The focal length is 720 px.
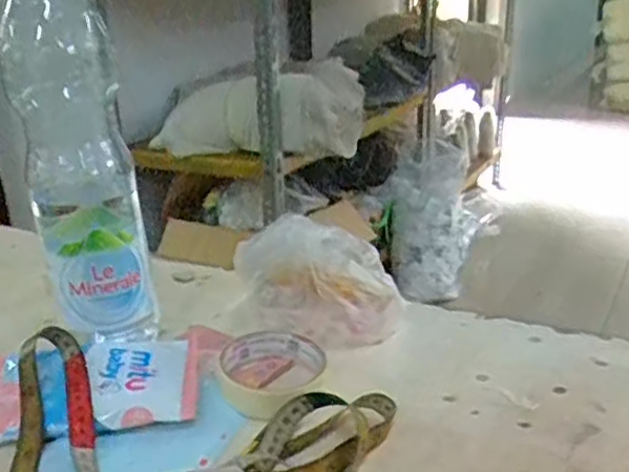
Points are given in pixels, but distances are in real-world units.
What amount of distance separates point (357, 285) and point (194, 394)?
0.520 feet

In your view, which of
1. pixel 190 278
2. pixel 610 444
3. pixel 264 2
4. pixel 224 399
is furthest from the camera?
pixel 264 2

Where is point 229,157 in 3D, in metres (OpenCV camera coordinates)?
(-0.202, -0.186, 1.718)

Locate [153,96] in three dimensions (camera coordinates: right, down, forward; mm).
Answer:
(-422, -365, 1904)

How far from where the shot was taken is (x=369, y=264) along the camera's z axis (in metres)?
0.630

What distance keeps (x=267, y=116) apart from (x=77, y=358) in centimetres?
116.7

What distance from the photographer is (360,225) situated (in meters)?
2.108

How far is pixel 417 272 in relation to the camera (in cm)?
226.6

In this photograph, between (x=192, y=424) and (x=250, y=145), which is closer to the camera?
(x=192, y=424)

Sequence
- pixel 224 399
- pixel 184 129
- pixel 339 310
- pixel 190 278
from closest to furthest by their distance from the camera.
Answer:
pixel 224 399 → pixel 339 310 → pixel 190 278 → pixel 184 129

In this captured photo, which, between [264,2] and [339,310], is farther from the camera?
[264,2]

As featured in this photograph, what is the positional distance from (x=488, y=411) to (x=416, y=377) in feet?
0.217

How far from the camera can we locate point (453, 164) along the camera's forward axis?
8.221ft

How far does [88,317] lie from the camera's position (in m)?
0.574

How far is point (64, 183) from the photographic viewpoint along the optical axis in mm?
575

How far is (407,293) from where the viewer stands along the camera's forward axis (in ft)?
7.388

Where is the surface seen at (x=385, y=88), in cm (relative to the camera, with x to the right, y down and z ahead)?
(22.2, -45.8, 230.5)

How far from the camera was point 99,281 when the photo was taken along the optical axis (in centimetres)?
56.9

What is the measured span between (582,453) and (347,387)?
17.6cm

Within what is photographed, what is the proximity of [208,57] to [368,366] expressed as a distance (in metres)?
1.320

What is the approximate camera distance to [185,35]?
1752 mm

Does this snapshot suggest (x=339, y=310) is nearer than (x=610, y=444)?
No

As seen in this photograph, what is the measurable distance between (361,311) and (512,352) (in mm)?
128
